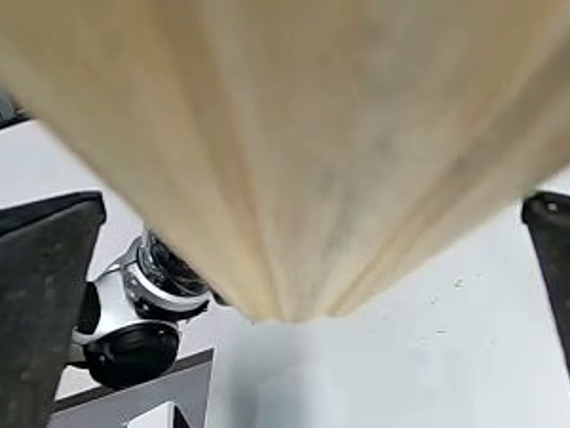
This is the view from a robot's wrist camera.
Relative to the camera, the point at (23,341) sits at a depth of 8.2 centimeters.
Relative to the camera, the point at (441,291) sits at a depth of 54.5 centimeters.
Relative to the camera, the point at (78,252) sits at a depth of 9.8 centimeters.
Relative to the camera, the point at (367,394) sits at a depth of 47.0 centimeters.
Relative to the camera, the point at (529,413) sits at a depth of 39.3 centimeters.
